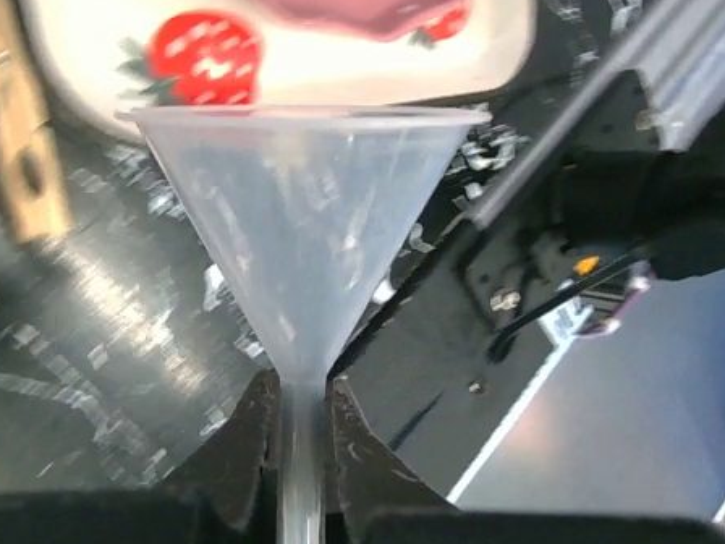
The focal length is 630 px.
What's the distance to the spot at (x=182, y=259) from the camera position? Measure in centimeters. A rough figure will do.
27 cm
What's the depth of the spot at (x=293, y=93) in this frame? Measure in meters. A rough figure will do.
0.29 m
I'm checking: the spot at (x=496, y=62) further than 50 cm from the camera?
no
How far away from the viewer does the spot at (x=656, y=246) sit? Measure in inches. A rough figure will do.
13 in
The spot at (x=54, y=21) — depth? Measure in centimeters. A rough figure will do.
22 cm
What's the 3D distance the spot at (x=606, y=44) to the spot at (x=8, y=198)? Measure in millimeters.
372 mm
